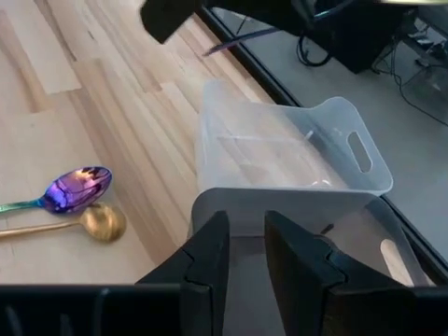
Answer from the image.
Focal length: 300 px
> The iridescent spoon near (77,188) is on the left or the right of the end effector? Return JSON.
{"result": "left"}
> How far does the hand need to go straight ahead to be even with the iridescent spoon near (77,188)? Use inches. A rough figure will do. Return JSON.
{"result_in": 6}
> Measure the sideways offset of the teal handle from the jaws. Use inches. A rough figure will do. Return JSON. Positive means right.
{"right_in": -8}
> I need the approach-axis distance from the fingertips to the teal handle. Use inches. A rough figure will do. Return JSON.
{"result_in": 6}
